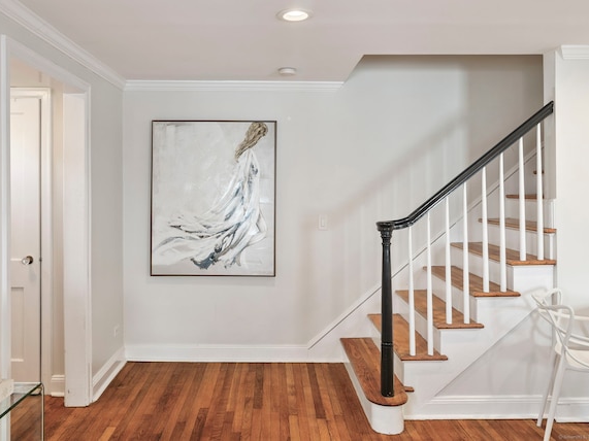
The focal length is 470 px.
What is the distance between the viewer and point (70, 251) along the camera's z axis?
120 inches

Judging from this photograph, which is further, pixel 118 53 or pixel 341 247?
pixel 341 247

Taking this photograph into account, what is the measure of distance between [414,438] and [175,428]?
138 centimetres

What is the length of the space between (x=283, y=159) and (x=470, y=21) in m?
1.78

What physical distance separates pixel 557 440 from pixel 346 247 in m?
1.88

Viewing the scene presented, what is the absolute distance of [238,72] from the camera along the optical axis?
346 cm

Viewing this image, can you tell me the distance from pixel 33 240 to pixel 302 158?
207cm

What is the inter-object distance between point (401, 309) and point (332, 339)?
0.62m

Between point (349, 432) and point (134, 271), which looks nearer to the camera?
point (349, 432)

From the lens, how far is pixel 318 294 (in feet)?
12.7

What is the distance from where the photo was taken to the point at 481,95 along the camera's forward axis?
3.82 m

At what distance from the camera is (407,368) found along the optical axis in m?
2.86

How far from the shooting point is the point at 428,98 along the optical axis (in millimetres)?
3820

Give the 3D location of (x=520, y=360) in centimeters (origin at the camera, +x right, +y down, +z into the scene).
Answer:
(143, 88, 301)

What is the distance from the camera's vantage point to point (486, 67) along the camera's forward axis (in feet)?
12.5

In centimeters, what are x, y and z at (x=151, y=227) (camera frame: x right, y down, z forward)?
(-116, 5, 377)

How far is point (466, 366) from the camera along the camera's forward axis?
2883 mm

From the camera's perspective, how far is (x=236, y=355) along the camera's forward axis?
12.7 feet

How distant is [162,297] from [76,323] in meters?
0.87

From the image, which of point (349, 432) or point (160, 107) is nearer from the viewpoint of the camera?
point (349, 432)

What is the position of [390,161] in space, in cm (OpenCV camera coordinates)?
(78, -48, 384)
